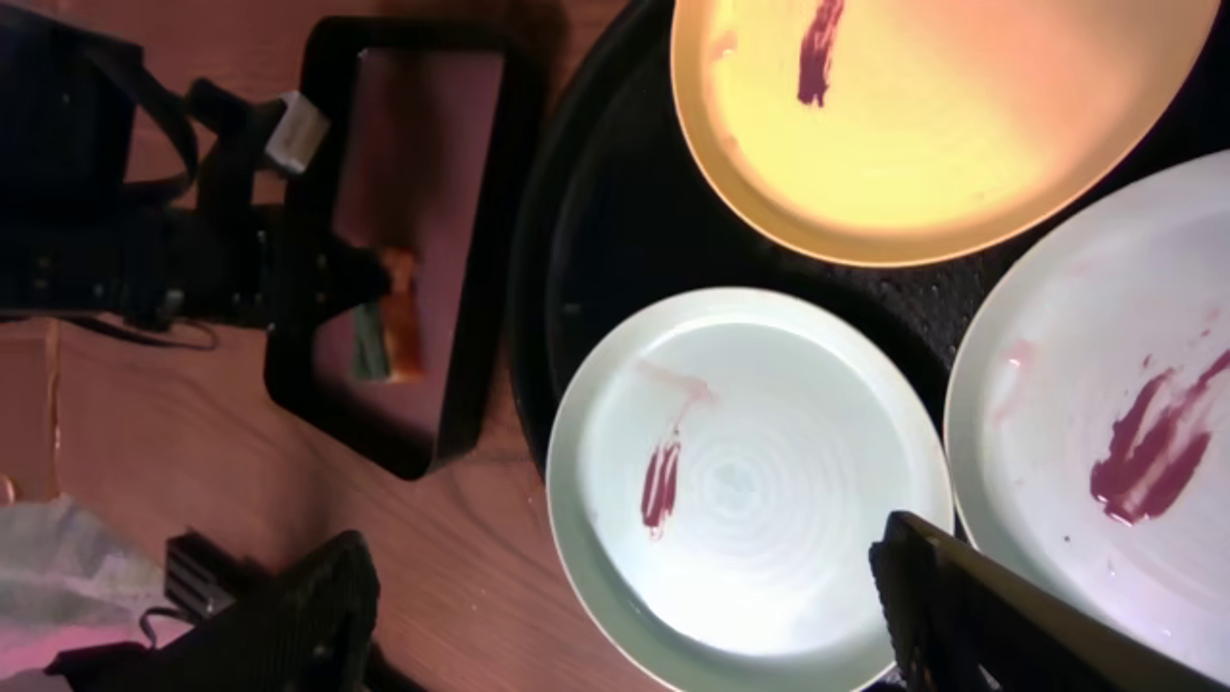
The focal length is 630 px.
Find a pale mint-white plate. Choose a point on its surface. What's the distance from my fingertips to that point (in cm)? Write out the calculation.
Where the fingertips would meet: pixel (608, 572), depth ≈ 9.5 cm
Pale mint-white plate: pixel (744, 441), depth ≈ 29.5 cm
Ahead = object depth − fingertip depth = 29.5 − 9.5 = 20.0 cm
Right of the fingertips ≈ 6.4 cm
Down from the fingertips ≈ 1.1 cm
Distance = √(ahead² + right² + down²) = √(20.0² + 6.4² + 1.1²) = 21.0 cm
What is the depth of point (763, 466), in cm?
29.0
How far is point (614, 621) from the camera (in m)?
0.309
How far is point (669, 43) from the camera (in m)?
0.282
